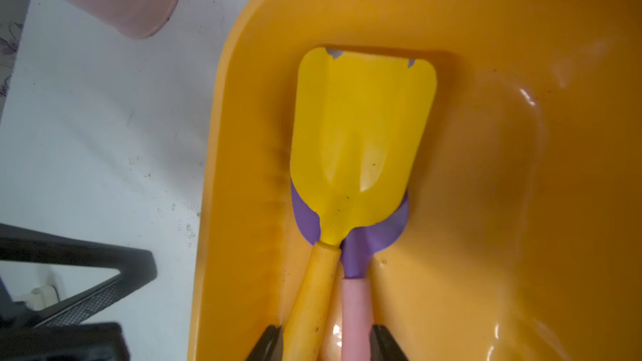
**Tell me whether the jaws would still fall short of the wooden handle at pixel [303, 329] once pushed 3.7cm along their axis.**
nope

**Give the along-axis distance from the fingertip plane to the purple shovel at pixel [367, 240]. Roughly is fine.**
Roughly 5cm ahead of the tips.

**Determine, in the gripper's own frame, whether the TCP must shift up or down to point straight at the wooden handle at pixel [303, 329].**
It's down in the gripper's frame.

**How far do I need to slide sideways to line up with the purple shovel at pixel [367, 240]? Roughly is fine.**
Estimate: 3cm to the right.

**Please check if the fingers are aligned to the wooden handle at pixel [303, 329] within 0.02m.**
nope

